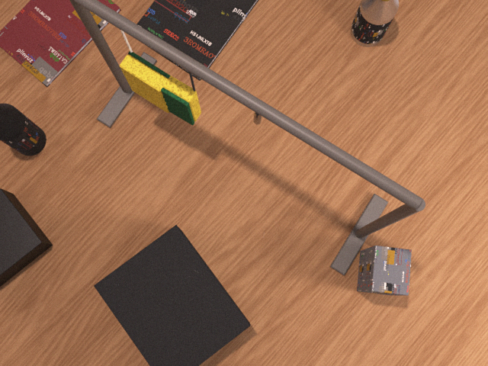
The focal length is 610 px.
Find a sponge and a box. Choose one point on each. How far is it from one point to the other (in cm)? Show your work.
Sponge: at (145, 79), depth: about 88.7 cm
Box: at (384, 271), depth: about 99.3 cm
Gap across the image: about 47.3 cm
Depth gap = 99.3 - 88.7 = 10.6 cm
Straight-line distance = sqrt(gap across the image^2 + depth gap^2) = sqrt(47.3^2 + 10.6^2) = 48.5 cm
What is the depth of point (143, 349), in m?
1.001
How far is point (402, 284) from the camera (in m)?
0.989
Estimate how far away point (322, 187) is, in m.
1.150
